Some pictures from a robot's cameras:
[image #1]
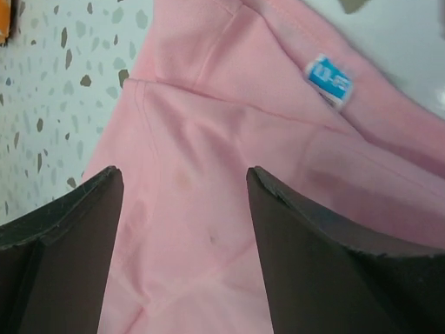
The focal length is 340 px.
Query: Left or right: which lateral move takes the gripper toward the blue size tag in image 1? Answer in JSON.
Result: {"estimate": "right"}
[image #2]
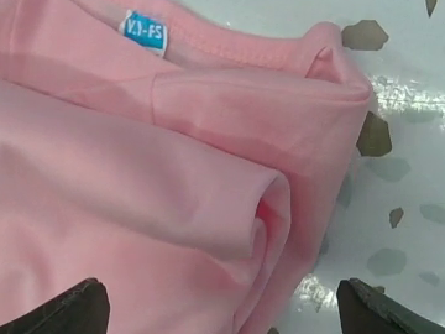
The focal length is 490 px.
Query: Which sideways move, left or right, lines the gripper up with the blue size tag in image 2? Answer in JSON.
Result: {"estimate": "left"}
